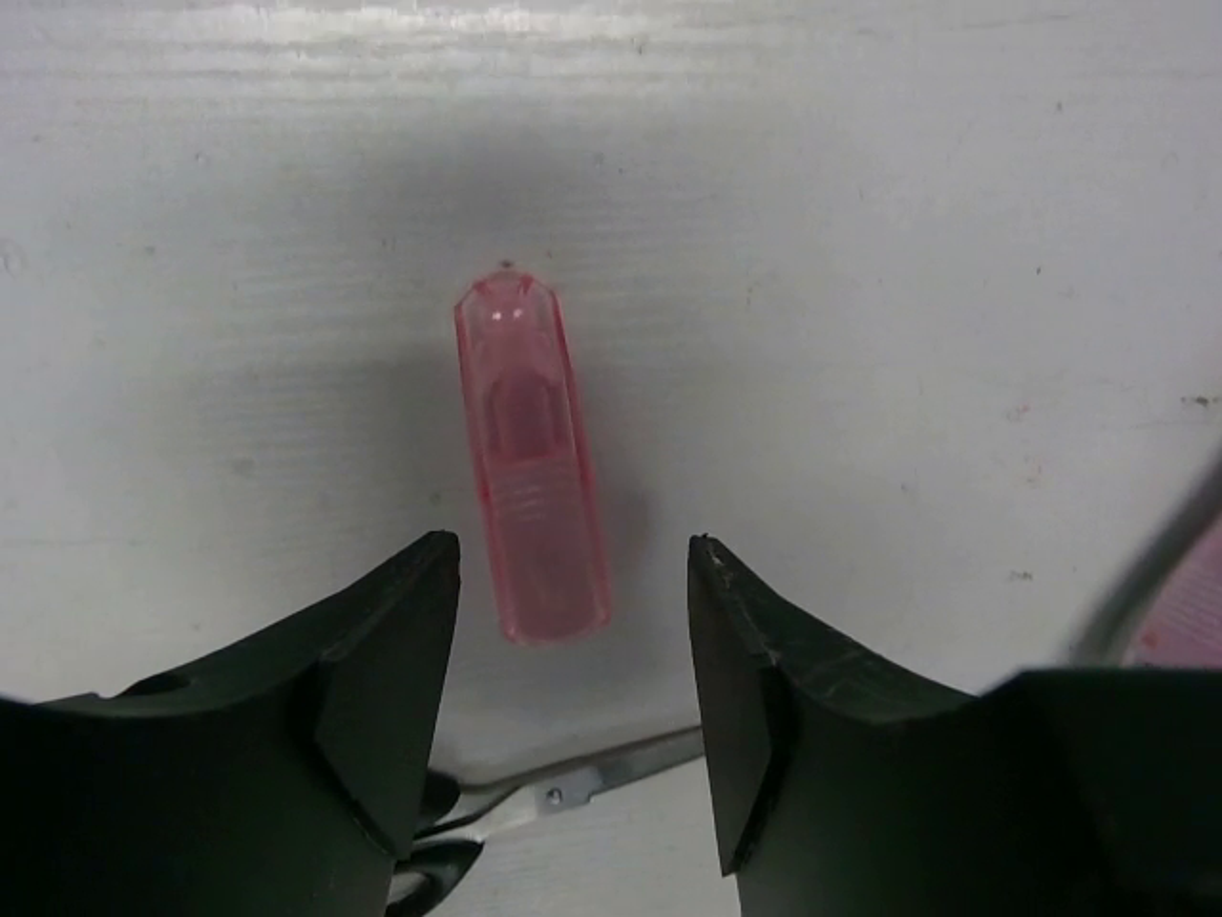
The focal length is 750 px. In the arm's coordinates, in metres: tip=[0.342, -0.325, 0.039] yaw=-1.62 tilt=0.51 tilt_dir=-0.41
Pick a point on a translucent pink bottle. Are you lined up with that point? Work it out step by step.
Translucent pink bottle: at (520, 392)
Going straight down, the gripper lands at: (558, 513)
Gap right in the image ≈ -0.007 m
Gap up in the image ≈ 0.028 m
Image right, in the arm's axes = (cos(yaw), sin(yaw)) = (cos(-1.62), sin(-1.62)) = (-0.049, -0.999)
Image up, in the arm's axes = (-sin(yaw), cos(yaw)) = (0.999, -0.049)
Move = gap right · image right + gap up · image up = -0.007 · (-0.049, -0.999) + 0.028 · (0.999, -0.049) = (0.028, 0.006) m
Target = tip + move = (0.342, -0.325) + (0.028, 0.006) = (0.370, -0.319) m
Distance to move = √(0.028² + 0.006²) = 0.029 m
Lined up (within 0.02 m)? 0.029 ≥ 0.02, so no
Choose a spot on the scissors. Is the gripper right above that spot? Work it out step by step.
Scissors: at (461, 816)
Going straight down, the gripper lands at: (558, 513)
Gap right in the image ≈ -0.029 m
Gap up in the image ≈ -0.099 m
Image right, in the arm's axes = (cos(yaw), sin(yaw)) = (cos(-1.62), sin(-1.62)) = (-0.049, -0.999)
Image up, in the arm's axes = (-sin(yaw), cos(yaw)) = (0.999, -0.049)
Move = gap right · image right + gap up · image up = -0.029 · (-0.049, -0.999) + (-0.099) · (0.999, -0.049) = (-0.097, 0.034) m
Target = tip + move = (0.342, -0.325) + (-0.097, 0.034) = (0.245, -0.291) m
Distance to move = √((-0.097)² + 0.034²) = 0.103 m
Lined up (within 0.02 m)? 0.103 ≥ 0.02, so no
